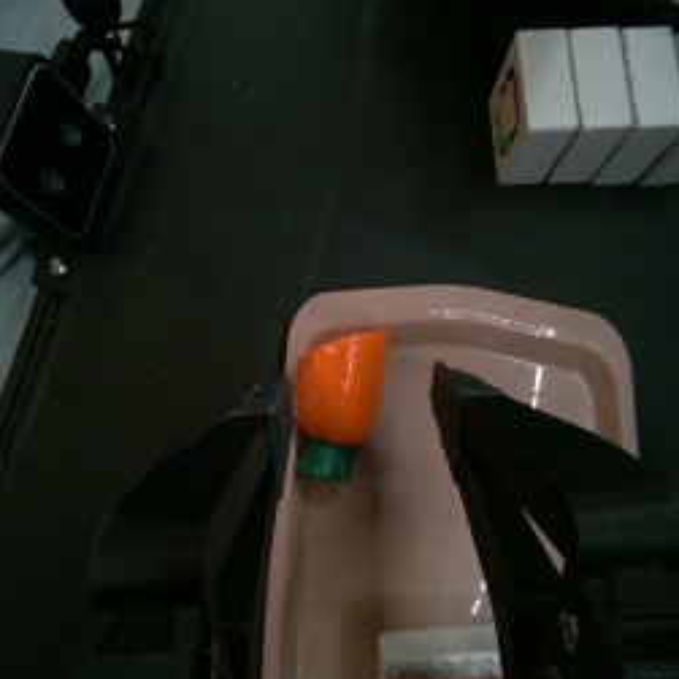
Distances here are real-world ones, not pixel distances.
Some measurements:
- Measure the straight-line distance from point (25, 645) to point (653, 334).
- 11.5 inches
- Can you tell me which is farther away, point (653, 334) or point (423, 90)?
- Point (423, 90)
- Camera-to-point (555, 66) range?
- 7.0 inches
- Can you tell how far point (545, 396) is from the camera?
- 7.4 inches
- What's the straight distance from point (423, 90) over to point (555, 66)?
- 2.6 inches
